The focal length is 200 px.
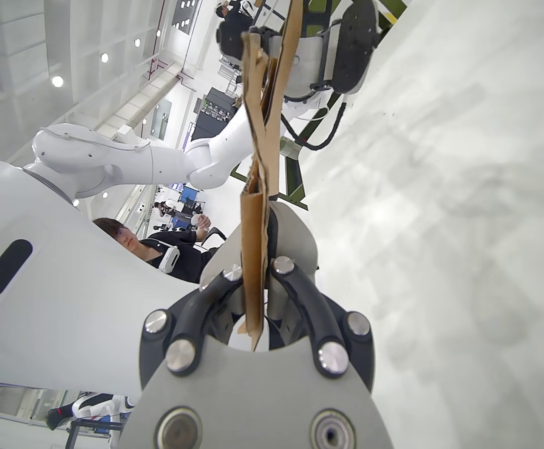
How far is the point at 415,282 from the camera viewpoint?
24.0cm

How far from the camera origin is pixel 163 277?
0.382 m

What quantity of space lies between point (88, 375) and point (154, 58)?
7.380 meters

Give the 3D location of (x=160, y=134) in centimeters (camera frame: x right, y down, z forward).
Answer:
(-289.3, -217.9, 548.1)

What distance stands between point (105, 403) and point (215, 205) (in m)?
3.049

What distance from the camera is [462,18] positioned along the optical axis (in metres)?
0.264

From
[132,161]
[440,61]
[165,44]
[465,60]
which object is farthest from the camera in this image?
[165,44]

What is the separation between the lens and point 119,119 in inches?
184.30

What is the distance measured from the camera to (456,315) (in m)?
0.192

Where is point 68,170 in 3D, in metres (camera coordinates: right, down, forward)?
(-0.357, -0.078, 0.349)

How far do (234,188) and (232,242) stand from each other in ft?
10.650

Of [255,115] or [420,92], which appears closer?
[255,115]

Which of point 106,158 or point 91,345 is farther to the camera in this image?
point 106,158

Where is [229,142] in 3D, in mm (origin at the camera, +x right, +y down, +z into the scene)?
(-80, -155, 441)

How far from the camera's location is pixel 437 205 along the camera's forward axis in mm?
241

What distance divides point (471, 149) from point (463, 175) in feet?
0.109

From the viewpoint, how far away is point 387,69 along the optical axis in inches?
15.66

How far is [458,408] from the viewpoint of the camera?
16.2cm

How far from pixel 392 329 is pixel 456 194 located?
18.1cm

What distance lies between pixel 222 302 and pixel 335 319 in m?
0.042

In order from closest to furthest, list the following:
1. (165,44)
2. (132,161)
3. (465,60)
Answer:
1. (465,60)
2. (132,161)
3. (165,44)

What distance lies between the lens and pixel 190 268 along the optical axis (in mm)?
1078

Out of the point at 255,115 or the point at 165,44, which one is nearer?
the point at 255,115
